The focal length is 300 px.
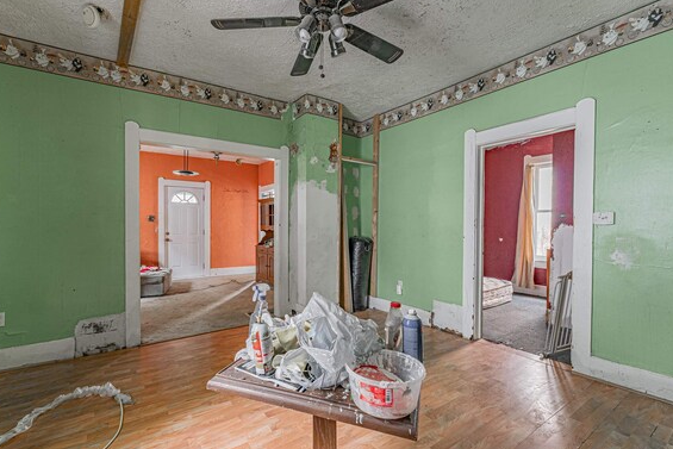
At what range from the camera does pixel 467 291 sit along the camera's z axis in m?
3.17

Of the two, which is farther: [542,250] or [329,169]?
[542,250]

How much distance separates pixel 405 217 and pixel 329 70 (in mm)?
1951

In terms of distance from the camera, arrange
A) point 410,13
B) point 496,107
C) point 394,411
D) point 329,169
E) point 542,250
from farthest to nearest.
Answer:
point 542,250 → point 329,169 → point 496,107 → point 410,13 → point 394,411

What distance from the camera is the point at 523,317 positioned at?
401cm

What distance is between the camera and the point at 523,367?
2577 mm

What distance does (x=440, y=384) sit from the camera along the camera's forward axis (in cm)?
229

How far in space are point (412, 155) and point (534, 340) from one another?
7.93 ft

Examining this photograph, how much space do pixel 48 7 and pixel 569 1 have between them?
3.65 metres

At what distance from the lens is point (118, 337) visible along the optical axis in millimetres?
2772

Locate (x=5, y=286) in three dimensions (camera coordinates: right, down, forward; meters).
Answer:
(-2.73, 0.51, 2.36)

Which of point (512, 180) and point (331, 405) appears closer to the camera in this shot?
point (331, 405)

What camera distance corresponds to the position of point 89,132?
2.68m

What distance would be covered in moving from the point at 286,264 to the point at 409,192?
1820mm

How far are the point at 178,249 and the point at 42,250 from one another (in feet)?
13.9

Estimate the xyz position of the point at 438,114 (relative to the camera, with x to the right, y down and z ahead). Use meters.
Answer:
(1.17, -1.25, 3.48)

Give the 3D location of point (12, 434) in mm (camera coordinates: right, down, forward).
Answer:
(-1816, 1175, 1603)

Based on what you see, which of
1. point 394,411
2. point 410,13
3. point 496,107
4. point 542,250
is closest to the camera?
point 394,411

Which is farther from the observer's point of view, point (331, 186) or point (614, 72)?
point (331, 186)

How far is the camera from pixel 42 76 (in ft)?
8.16

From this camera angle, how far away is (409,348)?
1.14 m

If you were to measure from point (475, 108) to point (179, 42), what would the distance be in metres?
2.87

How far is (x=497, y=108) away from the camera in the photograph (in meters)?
2.99
